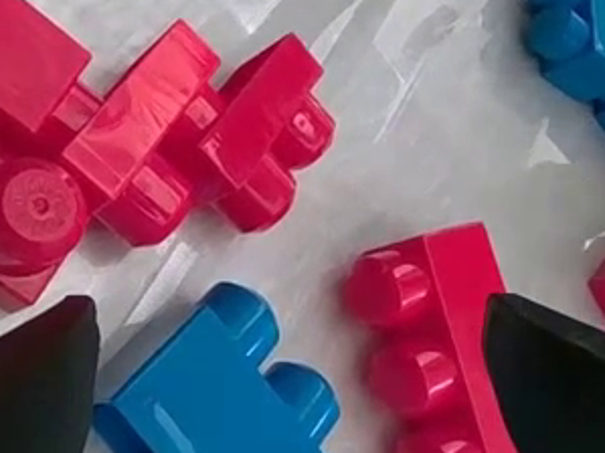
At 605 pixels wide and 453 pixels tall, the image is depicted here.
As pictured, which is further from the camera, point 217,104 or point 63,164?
point 217,104

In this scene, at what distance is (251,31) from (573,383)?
0.204 meters

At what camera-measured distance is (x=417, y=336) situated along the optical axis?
244mm

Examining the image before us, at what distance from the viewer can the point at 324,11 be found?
289 millimetres

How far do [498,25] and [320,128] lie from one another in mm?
190

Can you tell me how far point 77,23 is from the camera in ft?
0.691

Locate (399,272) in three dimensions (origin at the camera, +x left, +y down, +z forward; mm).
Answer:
(-33, 16, 238)

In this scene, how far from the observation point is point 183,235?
217mm

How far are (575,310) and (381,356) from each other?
152mm

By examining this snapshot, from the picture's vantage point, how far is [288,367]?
0.676 ft

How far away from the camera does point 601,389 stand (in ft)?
0.272

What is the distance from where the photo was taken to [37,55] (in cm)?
16.7

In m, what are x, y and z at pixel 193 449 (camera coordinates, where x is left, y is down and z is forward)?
(0.028, 0.057, 0.165)

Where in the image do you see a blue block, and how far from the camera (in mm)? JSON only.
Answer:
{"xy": [223, 419], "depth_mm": 172}

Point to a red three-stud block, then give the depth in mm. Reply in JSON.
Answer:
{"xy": [448, 371], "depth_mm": 236}

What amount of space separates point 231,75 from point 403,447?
0.146 m

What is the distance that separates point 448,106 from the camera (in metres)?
0.327

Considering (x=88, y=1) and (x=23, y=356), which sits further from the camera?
(x=88, y=1)
